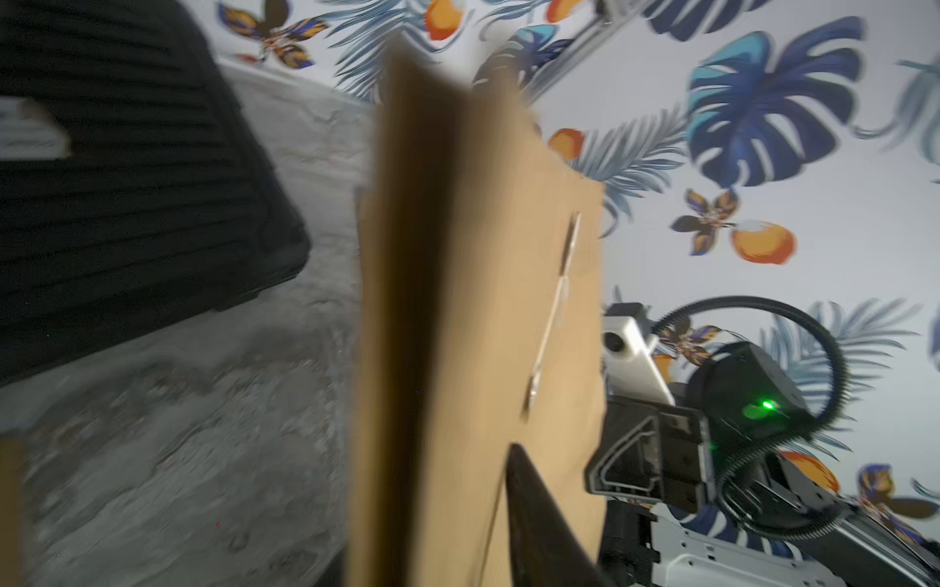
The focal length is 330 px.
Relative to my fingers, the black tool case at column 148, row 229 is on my left.
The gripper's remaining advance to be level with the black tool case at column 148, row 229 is 0.157 metres.
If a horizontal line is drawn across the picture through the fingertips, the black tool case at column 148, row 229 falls above it.
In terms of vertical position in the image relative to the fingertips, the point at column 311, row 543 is further down.
